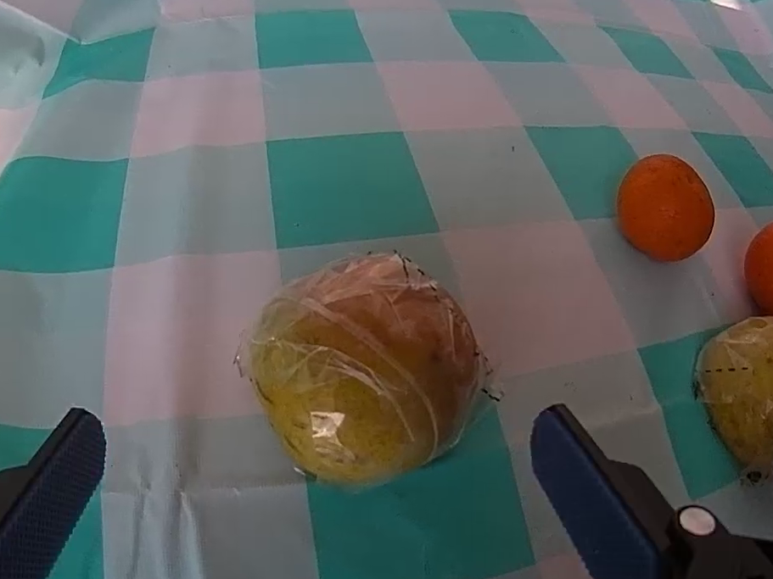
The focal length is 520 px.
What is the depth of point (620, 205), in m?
0.17
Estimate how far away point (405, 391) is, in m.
0.11
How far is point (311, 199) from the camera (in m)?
0.19
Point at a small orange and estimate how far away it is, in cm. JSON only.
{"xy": [663, 197], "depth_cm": 15.4}
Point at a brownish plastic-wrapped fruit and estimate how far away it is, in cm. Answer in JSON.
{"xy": [366, 366], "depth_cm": 11.4}
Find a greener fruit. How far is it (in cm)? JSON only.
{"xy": [762, 392], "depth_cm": 11.6}
